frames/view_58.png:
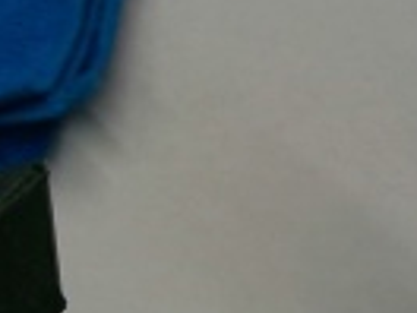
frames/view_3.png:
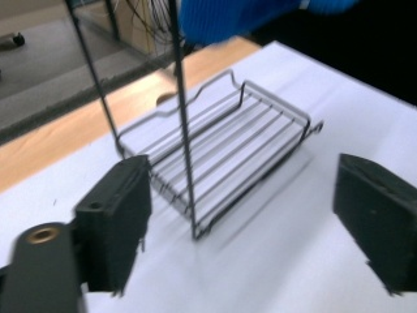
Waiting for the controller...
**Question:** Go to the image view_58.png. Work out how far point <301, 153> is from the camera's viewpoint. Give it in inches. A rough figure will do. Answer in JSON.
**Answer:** {"answer_in": 7}

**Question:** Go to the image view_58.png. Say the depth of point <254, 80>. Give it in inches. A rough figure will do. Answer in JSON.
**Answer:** {"answer_in": 8}

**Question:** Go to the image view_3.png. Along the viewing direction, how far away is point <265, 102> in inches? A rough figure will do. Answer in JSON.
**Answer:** {"answer_in": 17}

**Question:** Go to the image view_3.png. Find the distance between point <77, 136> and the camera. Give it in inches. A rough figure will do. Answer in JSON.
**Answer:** {"answer_in": 16}

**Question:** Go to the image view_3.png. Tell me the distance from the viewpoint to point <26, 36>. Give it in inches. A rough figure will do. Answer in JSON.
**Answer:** {"answer_in": 68}

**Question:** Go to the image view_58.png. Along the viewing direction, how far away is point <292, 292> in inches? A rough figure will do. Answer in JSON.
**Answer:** {"answer_in": 7}

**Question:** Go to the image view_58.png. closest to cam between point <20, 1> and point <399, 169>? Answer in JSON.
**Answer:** {"answer": "point <399, 169>"}

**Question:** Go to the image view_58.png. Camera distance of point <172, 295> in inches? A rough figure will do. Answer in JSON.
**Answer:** {"answer_in": 7}

